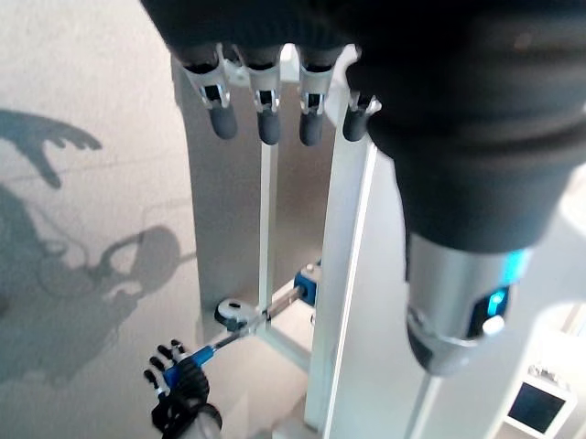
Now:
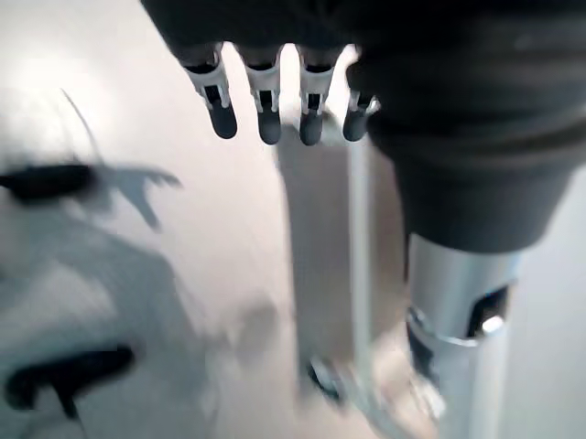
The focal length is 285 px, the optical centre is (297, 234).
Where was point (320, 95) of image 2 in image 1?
on the gripper
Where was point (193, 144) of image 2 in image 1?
[58, 58]
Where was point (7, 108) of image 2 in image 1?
out of view
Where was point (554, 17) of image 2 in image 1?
on the gripper
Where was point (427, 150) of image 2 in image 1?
on the gripper
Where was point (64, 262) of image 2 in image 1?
out of view
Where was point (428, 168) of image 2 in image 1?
on the gripper
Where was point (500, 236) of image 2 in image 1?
on the gripper
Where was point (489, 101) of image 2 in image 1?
on the gripper
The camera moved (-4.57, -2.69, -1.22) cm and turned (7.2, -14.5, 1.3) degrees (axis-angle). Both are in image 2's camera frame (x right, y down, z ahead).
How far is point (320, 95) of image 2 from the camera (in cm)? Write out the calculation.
Match in image 1: it moves with the camera, so can't triangulate
Depth ≈ 14.8 cm
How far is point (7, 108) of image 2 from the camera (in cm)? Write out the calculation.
Match in image 1: out of view, so can't triangulate
Depth ≈ 42.5 cm
